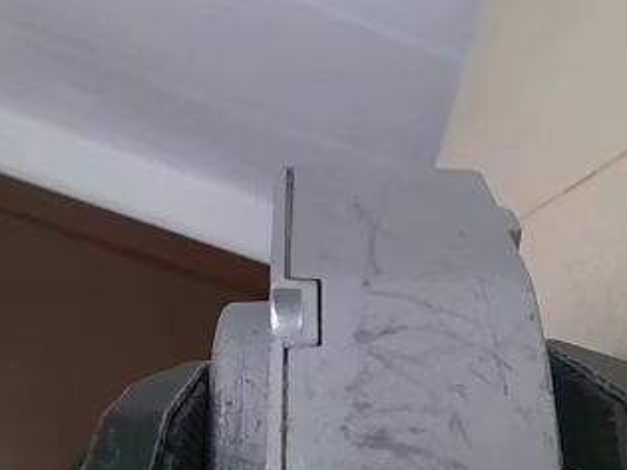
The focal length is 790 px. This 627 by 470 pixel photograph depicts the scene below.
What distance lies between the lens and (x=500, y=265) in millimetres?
89

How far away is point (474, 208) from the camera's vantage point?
100 mm

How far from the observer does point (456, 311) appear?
0.083 metres

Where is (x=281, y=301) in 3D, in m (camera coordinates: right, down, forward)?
(-0.003, 0.007, 0.082)

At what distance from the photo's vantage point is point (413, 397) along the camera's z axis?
76mm

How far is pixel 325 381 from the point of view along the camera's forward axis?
0.077 m

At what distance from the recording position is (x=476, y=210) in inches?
3.94

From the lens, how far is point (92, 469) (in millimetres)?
69

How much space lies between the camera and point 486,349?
0.080m

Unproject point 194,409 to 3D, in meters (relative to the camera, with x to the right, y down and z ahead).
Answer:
(-0.013, 0.018, 0.081)

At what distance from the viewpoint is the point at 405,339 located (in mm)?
80
